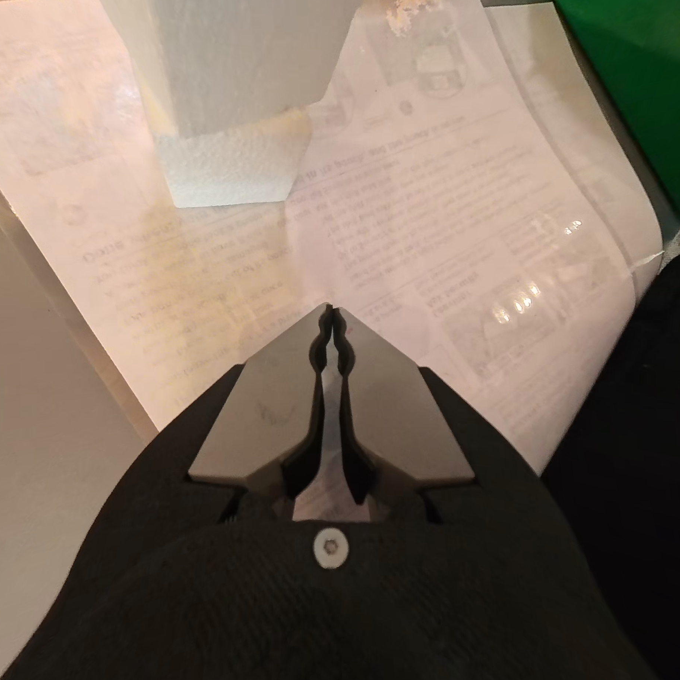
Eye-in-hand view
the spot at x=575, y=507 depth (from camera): 6.4 inches.
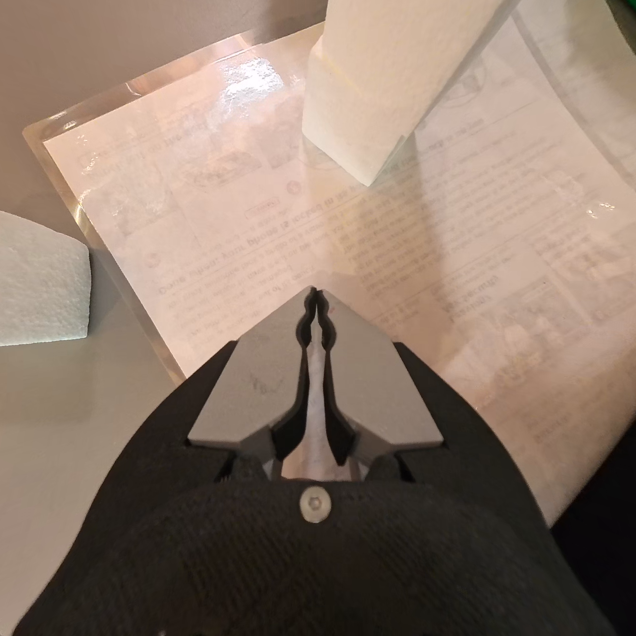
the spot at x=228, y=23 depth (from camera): 5.9 inches.
